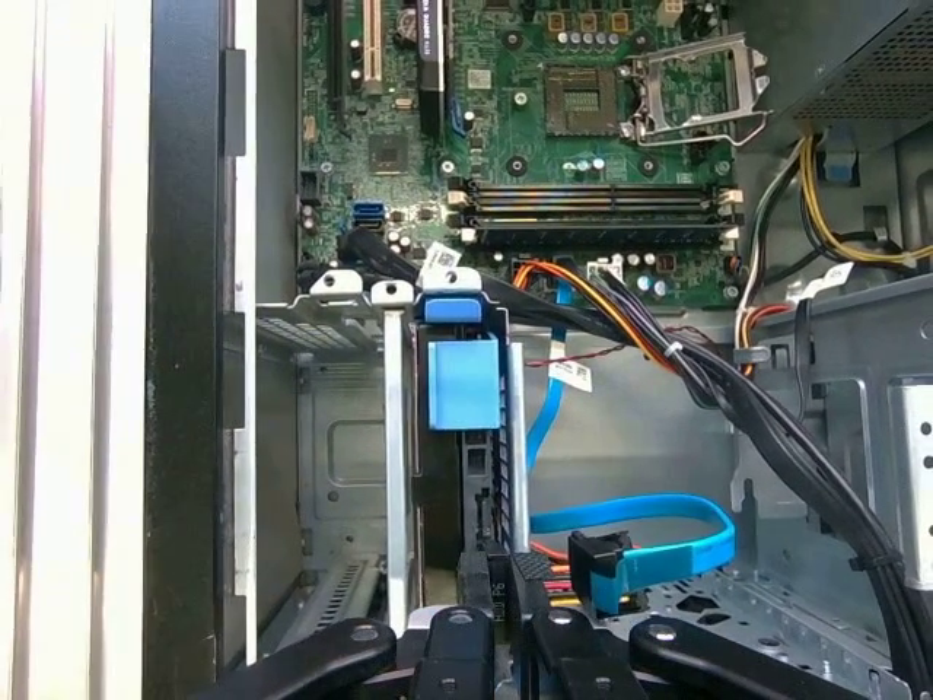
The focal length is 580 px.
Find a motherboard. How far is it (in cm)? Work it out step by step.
Position in the image: (481, 127)
Opposite edges: (302, 154), (732, 154)
Size in the image = 732 - 302 = 430 px
Actual size ≈ 24.3 cm
Depth = focal length * actual size / size in the image = 580 * 24.3 / 430 = 32.8 cm
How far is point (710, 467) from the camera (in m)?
0.33
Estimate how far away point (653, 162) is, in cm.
32.7
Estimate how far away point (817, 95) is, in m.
0.28
